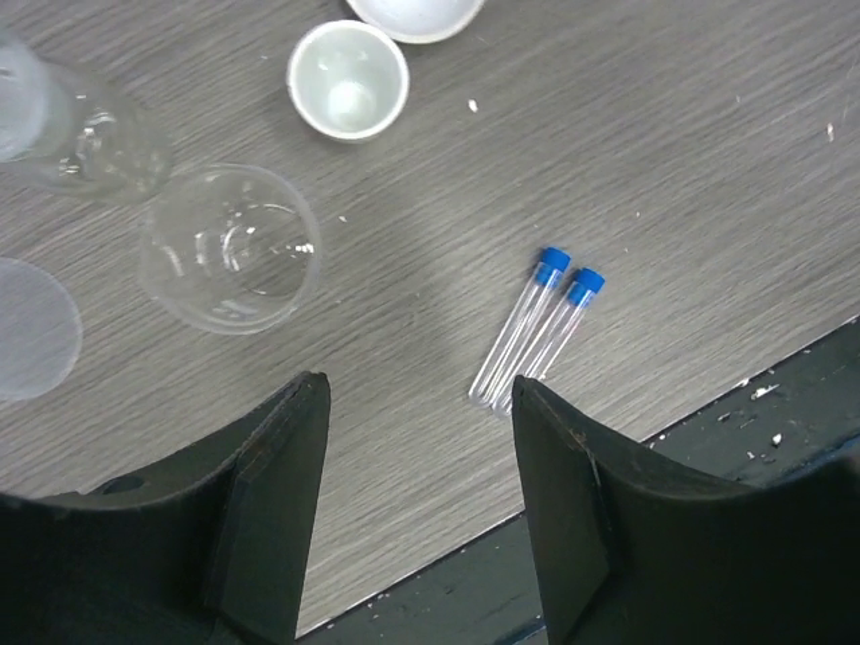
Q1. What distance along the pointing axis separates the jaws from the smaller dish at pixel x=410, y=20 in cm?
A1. 16.4

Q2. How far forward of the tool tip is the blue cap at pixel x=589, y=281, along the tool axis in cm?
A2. 9.4

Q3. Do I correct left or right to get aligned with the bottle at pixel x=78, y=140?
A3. left

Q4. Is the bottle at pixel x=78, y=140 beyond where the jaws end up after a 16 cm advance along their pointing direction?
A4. No.

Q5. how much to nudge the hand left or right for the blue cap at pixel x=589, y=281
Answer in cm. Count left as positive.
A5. -7.9

